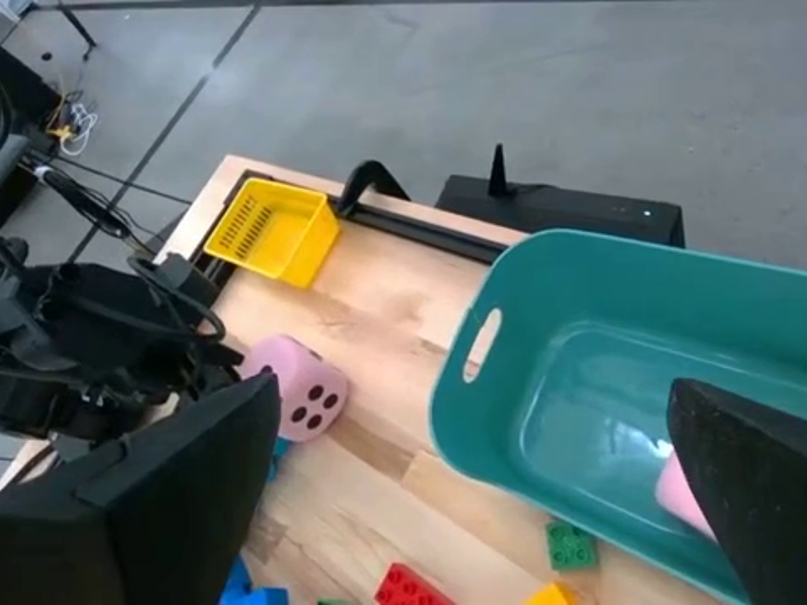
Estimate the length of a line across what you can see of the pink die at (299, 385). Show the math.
Physical size ≈ 10.6 cm
Edge pixels: (270, 338), (326, 428)
Size in the image = √((326 − 270)² + (428 − 338)²) = 106 px
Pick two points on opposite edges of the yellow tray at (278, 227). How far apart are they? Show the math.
Physical size ≈ 12.4 cm
Edge pixels: (258, 273), (292, 185)
Size in the image = √((292 − 258)² + (273 − 185)²) = 94 px
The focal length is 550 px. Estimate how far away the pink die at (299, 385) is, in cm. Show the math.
Distance from the camera = focal length × physical size ÷ size in the image = 550 × 10.6 ÷ 106 = 55.0 cm
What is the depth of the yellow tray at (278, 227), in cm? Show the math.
Distance from the camera = focal length × physical size ÷ size in the image = 550 × 12.4 ÷ 94 = 72.6 cm
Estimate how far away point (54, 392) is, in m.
0.608
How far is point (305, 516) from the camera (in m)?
0.523
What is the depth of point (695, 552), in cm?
37.2
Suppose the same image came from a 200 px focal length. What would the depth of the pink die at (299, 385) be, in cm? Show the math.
Distance from the camera = focal length × physical size ÷ size in the image = 200 × 10.6 ÷ 106 = 20.0 cm
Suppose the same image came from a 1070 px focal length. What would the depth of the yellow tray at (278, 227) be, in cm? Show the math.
Distance from the camera = focal length × physical size ÷ size in the image = 1070 × 12.4 ÷ 94 = 141.1 cm
